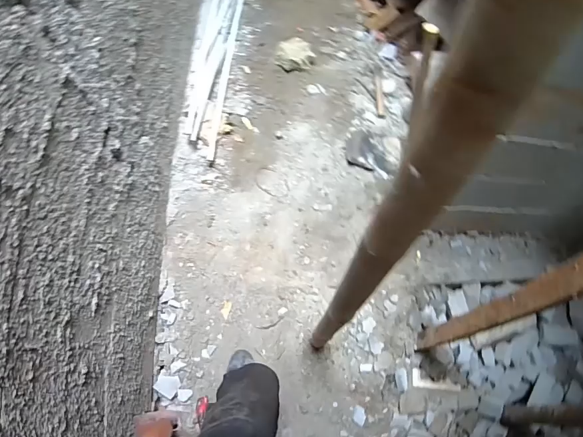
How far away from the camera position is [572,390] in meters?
1.461

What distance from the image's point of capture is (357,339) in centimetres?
140.1

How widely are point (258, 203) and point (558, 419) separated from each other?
1.379m

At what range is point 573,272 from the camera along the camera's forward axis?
1.907ft

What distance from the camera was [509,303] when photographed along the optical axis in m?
0.788

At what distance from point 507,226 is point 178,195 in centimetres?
130.3

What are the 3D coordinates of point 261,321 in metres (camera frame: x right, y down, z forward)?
(-0.104, 0.362, 1.407)

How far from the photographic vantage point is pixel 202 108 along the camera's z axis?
1684 millimetres

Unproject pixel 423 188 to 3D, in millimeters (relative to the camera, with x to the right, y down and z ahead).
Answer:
(100, -24, 301)

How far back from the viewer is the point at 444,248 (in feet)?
5.019

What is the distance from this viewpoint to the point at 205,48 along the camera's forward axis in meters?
1.854

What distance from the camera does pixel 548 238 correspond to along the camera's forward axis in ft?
5.208

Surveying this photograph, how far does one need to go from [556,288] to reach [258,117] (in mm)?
1408

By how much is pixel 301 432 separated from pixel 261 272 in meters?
0.605

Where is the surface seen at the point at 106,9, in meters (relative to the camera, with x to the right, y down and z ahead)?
(-0.410, -0.499, 0.792)

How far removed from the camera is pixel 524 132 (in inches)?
35.24
